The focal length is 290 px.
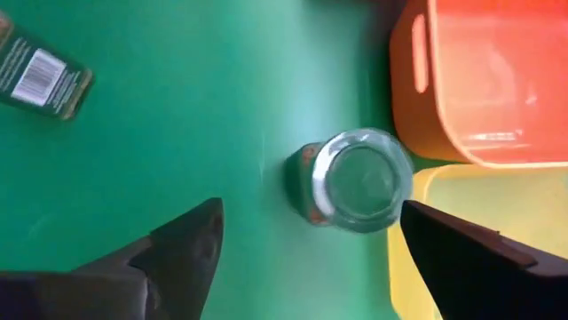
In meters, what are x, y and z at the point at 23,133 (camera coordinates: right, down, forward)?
(-0.189, -0.020, 0.206)

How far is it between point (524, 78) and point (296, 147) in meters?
0.21

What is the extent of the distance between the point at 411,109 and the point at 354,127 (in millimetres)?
49

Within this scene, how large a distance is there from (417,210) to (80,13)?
0.869 ft

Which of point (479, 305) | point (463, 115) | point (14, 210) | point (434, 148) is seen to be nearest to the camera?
point (479, 305)

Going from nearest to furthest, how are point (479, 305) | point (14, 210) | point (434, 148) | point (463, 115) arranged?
1. point (479, 305)
2. point (434, 148)
3. point (14, 210)
4. point (463, 115)

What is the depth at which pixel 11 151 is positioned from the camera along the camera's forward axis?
204 millimetres

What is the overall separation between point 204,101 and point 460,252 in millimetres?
195

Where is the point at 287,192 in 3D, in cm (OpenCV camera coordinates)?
(0.0, 2.3, 22.4)

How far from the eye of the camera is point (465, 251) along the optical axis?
0.07 metres

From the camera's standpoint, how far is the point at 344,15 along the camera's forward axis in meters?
0.24

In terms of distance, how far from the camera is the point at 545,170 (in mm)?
239

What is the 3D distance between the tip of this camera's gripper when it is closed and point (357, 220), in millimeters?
20

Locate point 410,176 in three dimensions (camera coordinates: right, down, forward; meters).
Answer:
(0.051, 0.006, 0.120)

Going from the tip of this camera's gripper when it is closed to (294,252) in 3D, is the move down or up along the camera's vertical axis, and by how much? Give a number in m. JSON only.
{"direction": "down", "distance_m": 0.050}

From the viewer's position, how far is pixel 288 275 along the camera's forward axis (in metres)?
0.22

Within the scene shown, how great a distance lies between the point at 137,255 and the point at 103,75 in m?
0.20

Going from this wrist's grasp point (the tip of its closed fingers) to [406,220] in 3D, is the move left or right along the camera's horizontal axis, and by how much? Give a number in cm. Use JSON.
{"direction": "right", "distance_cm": 3.3}

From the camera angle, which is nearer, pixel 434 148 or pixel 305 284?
pixel 434 148

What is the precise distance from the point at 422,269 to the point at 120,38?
247 mm

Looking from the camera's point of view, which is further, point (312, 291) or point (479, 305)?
point (312, 291)

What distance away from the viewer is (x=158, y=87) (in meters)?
0.22

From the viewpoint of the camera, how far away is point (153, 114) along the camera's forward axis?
217 millimetres

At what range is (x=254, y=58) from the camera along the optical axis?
0.23 meters

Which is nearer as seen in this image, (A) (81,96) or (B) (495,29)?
(A) (81,96)

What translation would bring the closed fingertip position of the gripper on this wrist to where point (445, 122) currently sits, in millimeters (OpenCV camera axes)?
(74, -40, 47)

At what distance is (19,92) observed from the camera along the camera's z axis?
160 millimetres
